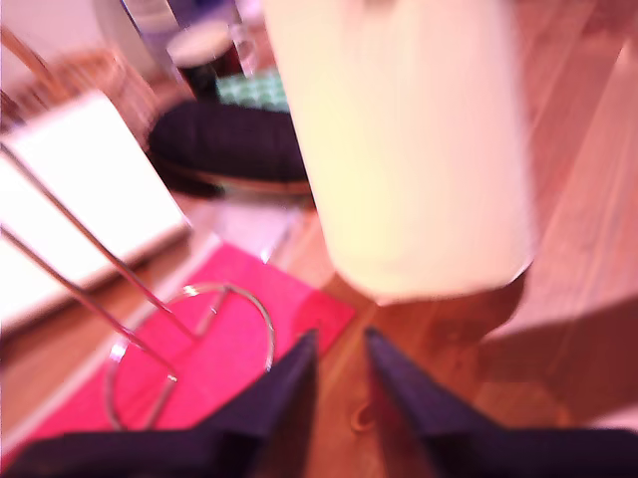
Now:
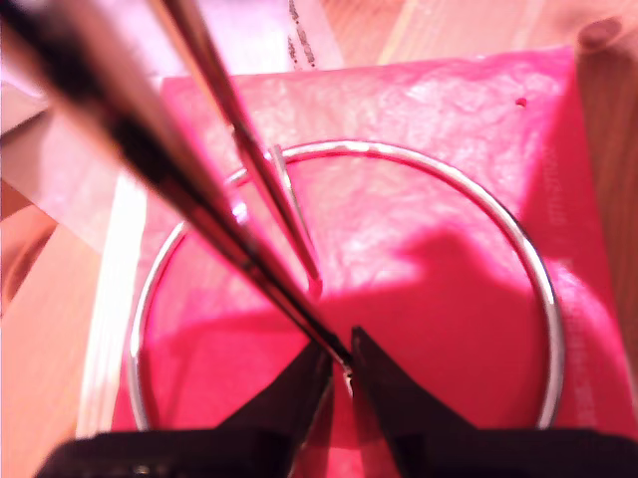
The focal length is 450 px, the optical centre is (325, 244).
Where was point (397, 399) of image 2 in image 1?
on the gripper
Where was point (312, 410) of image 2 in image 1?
on the gripper
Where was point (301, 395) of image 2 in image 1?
on the gripper
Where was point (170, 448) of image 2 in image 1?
on the gripper
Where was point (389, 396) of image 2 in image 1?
on the gripper
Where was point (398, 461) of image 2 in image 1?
on the gripper
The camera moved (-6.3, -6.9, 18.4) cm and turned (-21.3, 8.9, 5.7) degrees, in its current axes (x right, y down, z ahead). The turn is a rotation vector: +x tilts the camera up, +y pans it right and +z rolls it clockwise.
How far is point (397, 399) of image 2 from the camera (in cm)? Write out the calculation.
Same point in image 1: it moves with the camera, so can't triangulate
Depth by eye ≈ 8.9 cm
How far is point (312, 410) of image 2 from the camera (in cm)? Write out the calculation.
Same point in image 1: it moves with the camera, so can't triangulate
Depth by eye ≈ 9.2 cm
